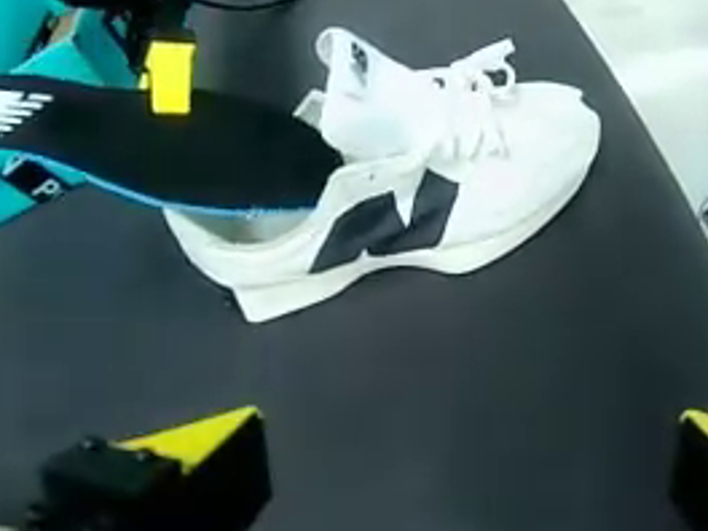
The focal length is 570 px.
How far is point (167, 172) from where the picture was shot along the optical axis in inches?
11.14

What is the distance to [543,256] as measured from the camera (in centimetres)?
36.4

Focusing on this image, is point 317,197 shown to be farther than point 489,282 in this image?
No

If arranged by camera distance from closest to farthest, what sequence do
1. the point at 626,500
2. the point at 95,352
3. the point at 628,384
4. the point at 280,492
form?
the point at 626,500
the point at 628,384
the point at 280,492
the point at 95,352

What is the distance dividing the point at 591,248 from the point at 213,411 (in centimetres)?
28.9

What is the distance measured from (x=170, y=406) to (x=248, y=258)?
144 millimetres

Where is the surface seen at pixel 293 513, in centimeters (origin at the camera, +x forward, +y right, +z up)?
(34.4, -4.4, -16.1)

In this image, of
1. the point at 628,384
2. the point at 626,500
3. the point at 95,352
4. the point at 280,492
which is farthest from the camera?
the point at 95,352

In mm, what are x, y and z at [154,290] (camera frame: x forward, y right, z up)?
(458, -170, -23)

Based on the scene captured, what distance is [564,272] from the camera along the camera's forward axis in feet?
1.16

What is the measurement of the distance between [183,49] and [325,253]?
0.15 meters

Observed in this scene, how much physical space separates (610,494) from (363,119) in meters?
0.26

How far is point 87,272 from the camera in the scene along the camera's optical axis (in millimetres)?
497

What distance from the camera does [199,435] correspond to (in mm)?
94

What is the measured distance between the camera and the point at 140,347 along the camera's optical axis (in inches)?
17.29

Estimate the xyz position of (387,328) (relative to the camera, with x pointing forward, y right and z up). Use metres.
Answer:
(0.378, 0.022, -0.042)

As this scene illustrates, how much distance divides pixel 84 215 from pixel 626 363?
505 mm

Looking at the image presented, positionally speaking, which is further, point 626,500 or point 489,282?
point 489,282

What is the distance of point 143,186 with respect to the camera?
0.27 meters

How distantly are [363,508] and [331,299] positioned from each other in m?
0.15

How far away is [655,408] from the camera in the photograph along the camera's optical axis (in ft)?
0.98

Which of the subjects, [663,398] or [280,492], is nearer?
[663,398]

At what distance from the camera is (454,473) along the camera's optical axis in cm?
32.3
